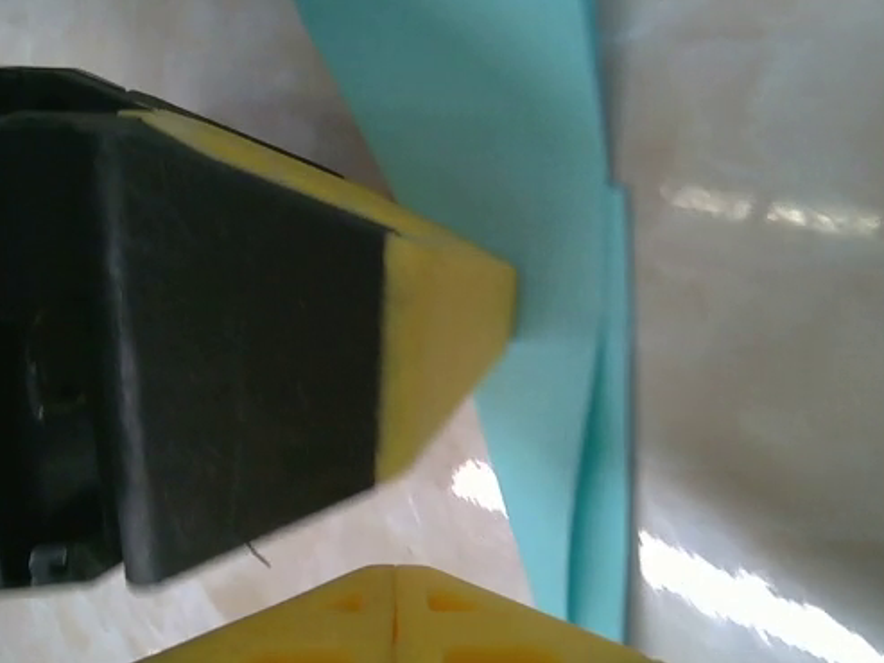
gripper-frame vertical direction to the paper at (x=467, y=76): up
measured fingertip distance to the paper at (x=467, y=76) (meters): 0.084
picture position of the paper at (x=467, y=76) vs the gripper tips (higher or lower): higher
